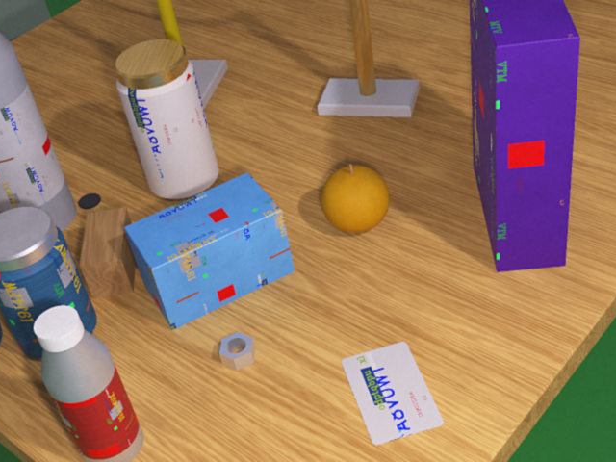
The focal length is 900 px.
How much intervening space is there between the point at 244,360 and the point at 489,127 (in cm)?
26.6

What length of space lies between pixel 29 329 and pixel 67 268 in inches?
2.38

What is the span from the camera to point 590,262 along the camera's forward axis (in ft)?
2.487

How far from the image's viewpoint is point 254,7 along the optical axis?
1.195m

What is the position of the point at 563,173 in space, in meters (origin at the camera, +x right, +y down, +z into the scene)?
(0.195, -0.044, 0.695)

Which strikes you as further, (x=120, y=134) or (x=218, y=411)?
(x=120, y=134)

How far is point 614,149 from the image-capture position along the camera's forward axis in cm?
86.5

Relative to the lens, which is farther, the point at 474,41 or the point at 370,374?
the point at 474,41

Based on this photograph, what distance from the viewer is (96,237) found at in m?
0.808

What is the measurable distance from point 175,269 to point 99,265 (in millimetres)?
92

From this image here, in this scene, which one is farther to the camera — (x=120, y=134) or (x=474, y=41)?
(x=120, y=134)

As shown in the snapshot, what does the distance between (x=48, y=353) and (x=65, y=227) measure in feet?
1.025

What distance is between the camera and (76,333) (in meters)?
0.592

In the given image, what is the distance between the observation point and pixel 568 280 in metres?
0.746

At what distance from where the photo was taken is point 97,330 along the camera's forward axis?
777 millimetres

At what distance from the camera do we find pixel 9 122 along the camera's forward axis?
0.798m

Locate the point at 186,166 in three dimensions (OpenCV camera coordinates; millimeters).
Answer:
(-118, -63, 870)
